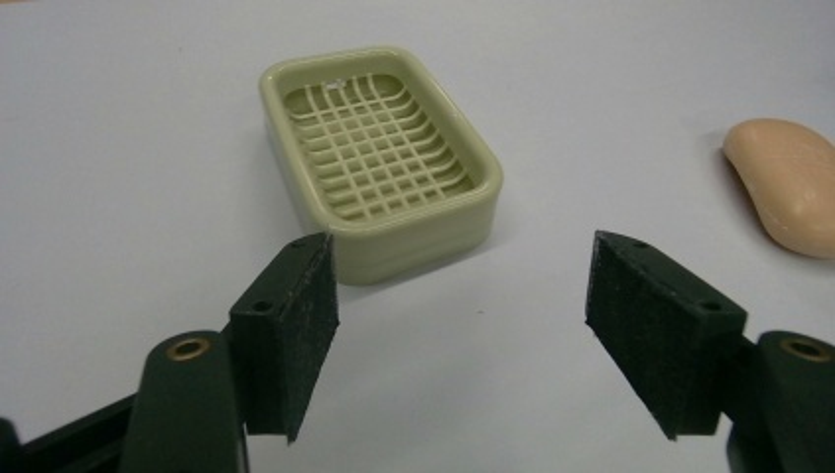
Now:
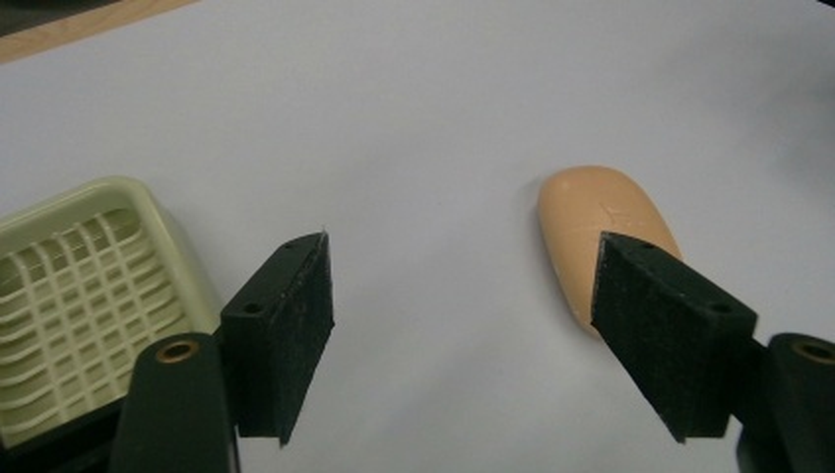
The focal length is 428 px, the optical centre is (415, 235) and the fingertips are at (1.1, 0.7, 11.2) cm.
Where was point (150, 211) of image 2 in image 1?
[429, 81]
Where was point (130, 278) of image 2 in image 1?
[398, 125]
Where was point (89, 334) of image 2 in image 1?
[373, 157]
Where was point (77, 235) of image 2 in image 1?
[350, 85]
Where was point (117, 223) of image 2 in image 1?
[378, 84]
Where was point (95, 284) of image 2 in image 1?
[370, 122]
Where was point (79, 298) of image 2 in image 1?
[359, 128]
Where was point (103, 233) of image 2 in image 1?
[368, 88]
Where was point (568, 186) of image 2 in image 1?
[759, 130]
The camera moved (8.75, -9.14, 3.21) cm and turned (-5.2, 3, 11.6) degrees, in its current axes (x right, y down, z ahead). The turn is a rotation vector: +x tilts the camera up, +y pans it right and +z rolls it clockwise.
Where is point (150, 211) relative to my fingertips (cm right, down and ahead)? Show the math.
Match in image 1: (429, 81)
Lens distortion: small
Without the rotation = (429, 81) rotated by (5.2, -3, -11.6) degrees = (370, 38)
Parallax in x = 370 - 150 = 220 px
Pixels from centre = 370 - 415 = -45 px
Depth = (focal length * move right - pixels from centre * move ahead) / parallax = (428 * 8.75 - (-45) * 3.21) / 220 = (3745 - (-144.45)) / 220 = 3889.45 / 220 = 17.7 cm
Right of the camera = (x - centre x) * depth / focal length = (150 - 415) * 17.7 / 428 = -11.0 cm
Down from the camera = (y - centre y) * depth / focal length = (211 - 235) * 17.7 / 428 = -1.0 cm
From the fingertips = (right, down, depth) - fingertips = (-11.0, -1.0, 17.7) - (1.1, 0.7, 11.2) = (-12.1, -1.7, 6.5) cm
Between the fingers? no
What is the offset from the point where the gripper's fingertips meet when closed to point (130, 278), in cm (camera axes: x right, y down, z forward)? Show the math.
Match in image 1: (398, 125)
Lens distortion: small
Without the rotation = (398, 125) rotated by (5.2, -3, -11.6) degrees = (348, 90)
Parallax in x = 348 - 130 = 218 px
Pixels from centre = 348 - 415 = -67 px
Depth = (focal length * move right - pixels from centre * move ahead) / parallax = (428 * 8.75 - (-67) * 3.21) / 218 = (3745 - (-215.07)) / 218 = 3960.07 / 218 = 18.2 cm
Right of the camera = (x - centre x) * depth / focal length = (130 - 415) * 18.2 / 428 = -12.1 cm
Down from the camera = (y - centre y) * depth / focal length = (278 - 235) * 18.2 / 428 = 1.8 cm
From the fingertips = (right, down, depth) - fingertips = (-12.1, 1.8, 18.2) - (1.1, 0.7, 11.2) = (-13.2, 1.1, 7.0) cm
Between the fingers? no
